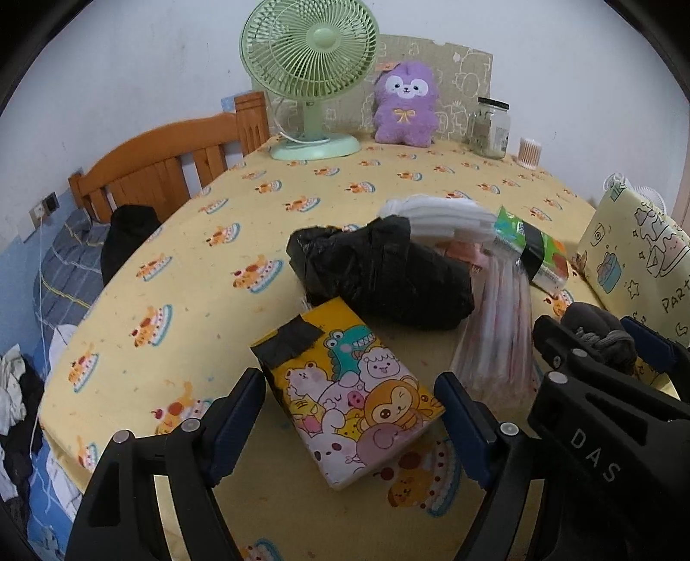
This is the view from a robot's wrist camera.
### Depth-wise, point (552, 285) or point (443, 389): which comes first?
point (443, 389)

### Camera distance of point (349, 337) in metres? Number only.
0.112

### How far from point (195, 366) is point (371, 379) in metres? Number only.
0.101

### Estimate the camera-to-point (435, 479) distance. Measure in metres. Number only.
0.089

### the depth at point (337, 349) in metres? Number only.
0.109

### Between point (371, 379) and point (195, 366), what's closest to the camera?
point (371, 379)

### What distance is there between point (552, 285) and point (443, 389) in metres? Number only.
0.138

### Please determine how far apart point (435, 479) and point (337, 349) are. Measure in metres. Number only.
0.071

